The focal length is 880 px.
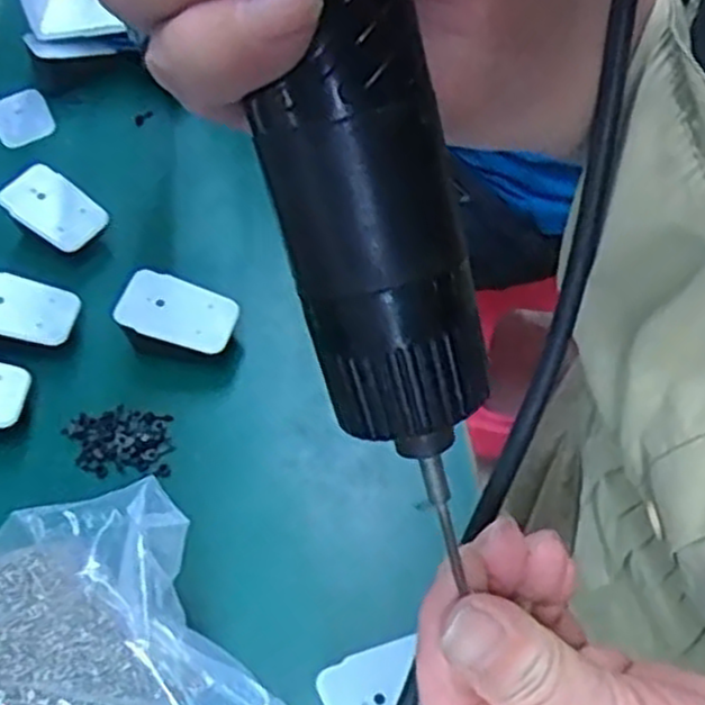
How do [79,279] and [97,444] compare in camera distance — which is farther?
[79,279]

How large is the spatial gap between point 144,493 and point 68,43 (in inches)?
19.45

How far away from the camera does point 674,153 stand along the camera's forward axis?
0.223m

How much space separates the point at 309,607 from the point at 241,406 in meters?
0.136

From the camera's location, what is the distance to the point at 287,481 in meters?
0.504

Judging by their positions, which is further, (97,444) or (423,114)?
(97,444)

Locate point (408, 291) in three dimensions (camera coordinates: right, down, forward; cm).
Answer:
(1.0, -1.1, 16.1)

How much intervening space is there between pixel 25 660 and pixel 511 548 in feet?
0.871

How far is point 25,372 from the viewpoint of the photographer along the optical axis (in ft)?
1.745

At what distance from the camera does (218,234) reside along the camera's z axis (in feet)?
2.093

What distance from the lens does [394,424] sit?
0.171m

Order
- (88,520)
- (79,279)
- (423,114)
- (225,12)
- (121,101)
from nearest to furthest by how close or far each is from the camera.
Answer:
(225,12) < (423,114) < (88,520) < (79,279) < (121,101)

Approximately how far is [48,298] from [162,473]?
14.7 cm

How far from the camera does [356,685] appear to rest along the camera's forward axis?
390mm

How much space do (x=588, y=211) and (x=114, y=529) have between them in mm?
254

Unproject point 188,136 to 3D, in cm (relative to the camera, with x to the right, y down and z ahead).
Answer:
(-13.1, -17.2, 69.7)

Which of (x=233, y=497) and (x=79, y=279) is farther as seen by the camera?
(x=79, y=279)

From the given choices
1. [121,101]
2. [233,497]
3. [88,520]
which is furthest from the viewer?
[121,101]

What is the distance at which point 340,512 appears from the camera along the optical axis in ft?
1.610

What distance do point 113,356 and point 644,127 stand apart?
405 millimetres

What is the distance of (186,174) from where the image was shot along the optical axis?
668 mm

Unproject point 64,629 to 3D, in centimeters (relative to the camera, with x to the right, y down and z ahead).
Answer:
(-13.0, 12.5, 40.2)

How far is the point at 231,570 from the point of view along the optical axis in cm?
47.3
